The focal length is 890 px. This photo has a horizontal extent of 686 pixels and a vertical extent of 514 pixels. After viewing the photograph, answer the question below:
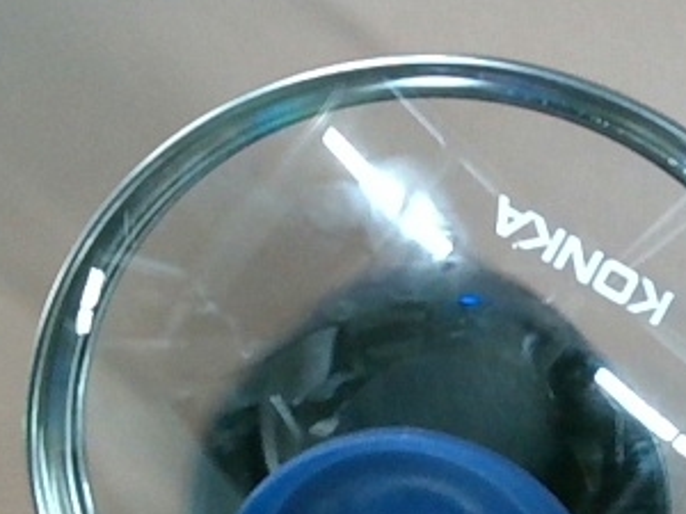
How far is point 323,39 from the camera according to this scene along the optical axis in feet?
1.20

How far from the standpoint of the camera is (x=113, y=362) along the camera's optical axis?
290mm

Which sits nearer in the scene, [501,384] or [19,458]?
[501,384]

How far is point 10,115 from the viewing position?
385mm

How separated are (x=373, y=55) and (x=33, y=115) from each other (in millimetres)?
141

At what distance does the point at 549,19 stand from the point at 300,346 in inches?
7.13

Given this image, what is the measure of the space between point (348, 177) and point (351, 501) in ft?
0.66

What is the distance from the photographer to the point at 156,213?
18.6cm

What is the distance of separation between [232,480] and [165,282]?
78mm

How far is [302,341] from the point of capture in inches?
10.23

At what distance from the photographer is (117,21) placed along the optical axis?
37.3 centimetres

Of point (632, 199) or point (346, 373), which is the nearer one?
point (346, 373)

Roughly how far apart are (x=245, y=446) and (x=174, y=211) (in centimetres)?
8.0

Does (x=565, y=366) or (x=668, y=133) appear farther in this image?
(x=565, y=366)

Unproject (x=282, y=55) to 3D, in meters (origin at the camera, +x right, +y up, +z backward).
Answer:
(-0.023, 0.081, -0.368)

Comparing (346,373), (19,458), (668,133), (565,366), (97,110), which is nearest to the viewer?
(668,133)

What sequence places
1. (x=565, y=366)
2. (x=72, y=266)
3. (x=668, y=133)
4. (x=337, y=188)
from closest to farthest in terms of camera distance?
(x=668, y=133), (x=72, y=266), (x=565, y=366), (x=337, y=188)

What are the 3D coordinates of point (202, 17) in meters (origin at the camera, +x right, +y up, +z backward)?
(-0.055, 0.096, -0.369)

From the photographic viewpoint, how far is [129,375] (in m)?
0.29

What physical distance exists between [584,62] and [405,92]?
0.661 ft

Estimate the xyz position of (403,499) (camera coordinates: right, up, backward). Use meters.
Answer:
(0.010, -0.040, -0.144)

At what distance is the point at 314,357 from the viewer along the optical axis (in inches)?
9.87

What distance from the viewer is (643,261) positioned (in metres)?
0.35
